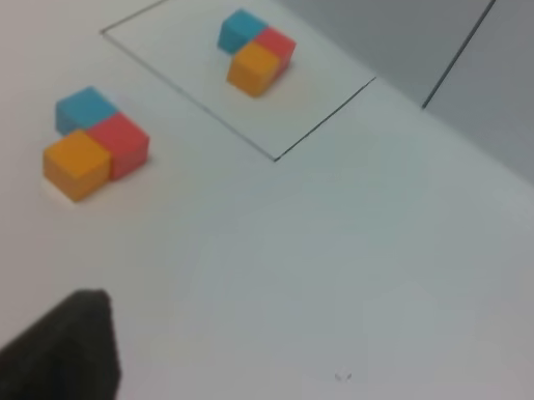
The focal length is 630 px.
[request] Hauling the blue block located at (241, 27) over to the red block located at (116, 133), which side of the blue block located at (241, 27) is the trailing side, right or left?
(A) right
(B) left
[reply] (A)
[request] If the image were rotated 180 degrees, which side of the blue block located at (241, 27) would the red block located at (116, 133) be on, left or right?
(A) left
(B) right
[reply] (B)
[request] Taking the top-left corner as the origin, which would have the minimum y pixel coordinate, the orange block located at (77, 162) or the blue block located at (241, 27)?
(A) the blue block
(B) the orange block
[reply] (A)
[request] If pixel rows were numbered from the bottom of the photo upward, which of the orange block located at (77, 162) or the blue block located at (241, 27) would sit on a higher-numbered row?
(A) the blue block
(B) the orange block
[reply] (A)
